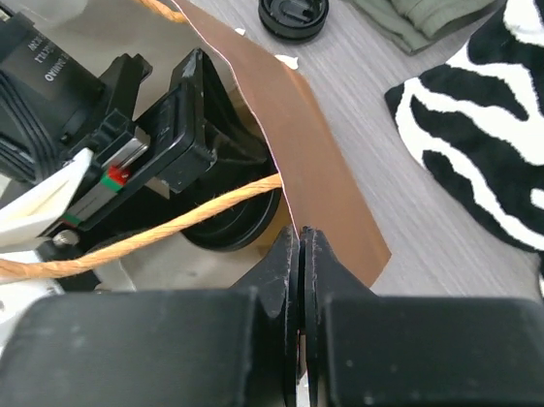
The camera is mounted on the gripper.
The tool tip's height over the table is 29.4cm.
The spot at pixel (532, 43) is 13.0cm above the table.
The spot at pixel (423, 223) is 0.0cm above the table.
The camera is 44.2cm above the table.
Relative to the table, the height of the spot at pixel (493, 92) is 9.5cm.
